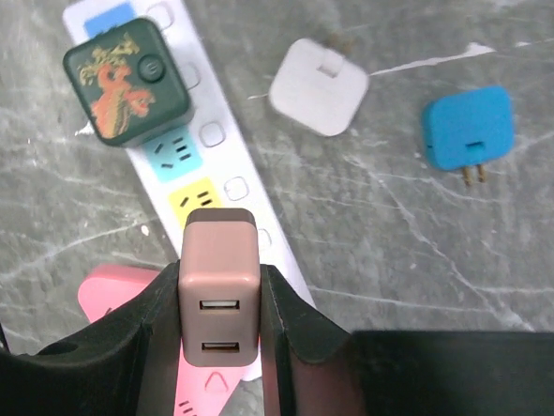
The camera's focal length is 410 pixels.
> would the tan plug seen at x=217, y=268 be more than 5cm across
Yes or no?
No
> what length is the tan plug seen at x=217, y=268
Roughly 5.6cm.
